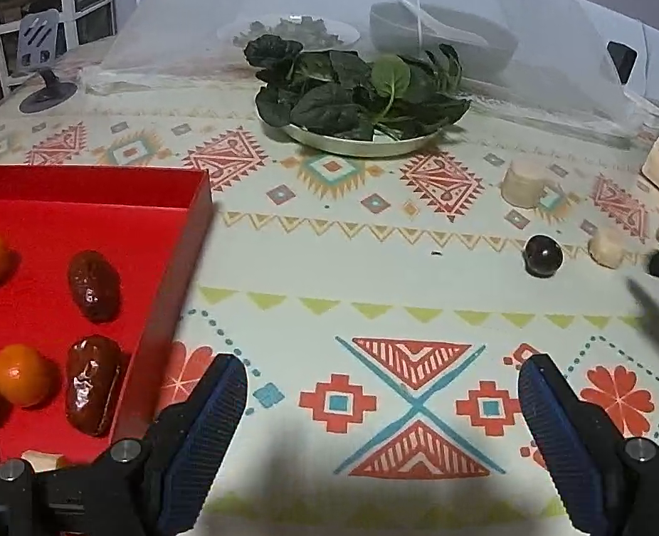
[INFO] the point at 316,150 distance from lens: 0.369 meters.
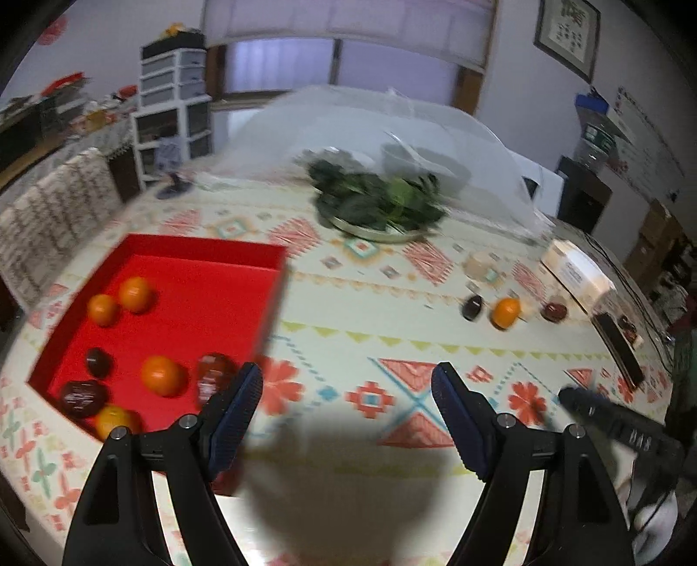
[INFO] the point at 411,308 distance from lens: 0.281 meters.
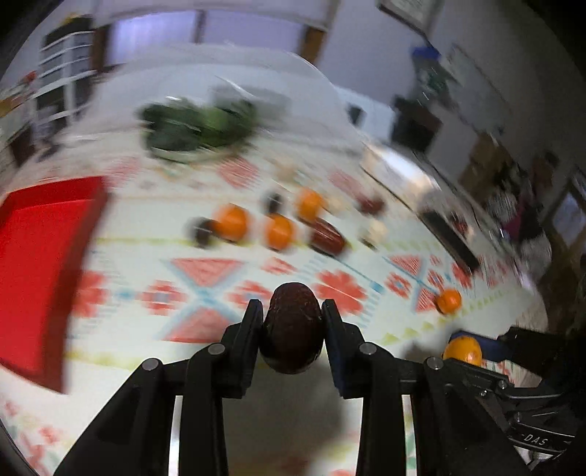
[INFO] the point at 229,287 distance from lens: 0.186 meters.
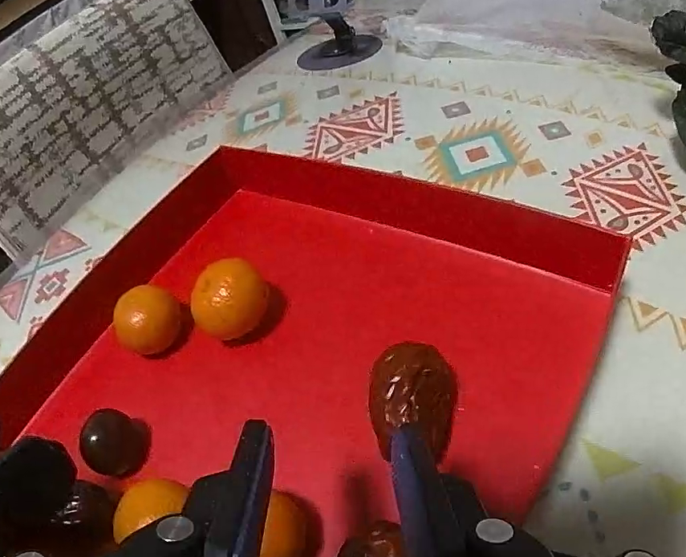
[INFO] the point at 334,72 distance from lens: 0.406 meters.
